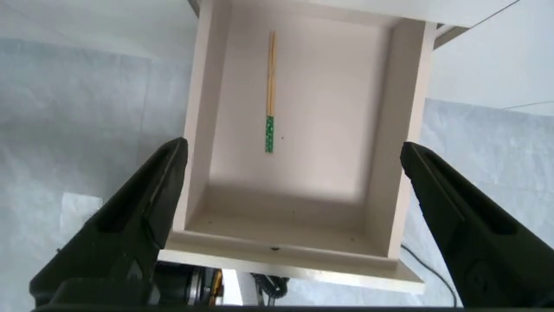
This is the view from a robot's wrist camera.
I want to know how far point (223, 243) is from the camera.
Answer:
approximately 45.3 centimetres
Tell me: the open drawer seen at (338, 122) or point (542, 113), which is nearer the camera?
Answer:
the open drawer seen at (338, 122)
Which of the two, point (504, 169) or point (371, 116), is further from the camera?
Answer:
point (504, 169)
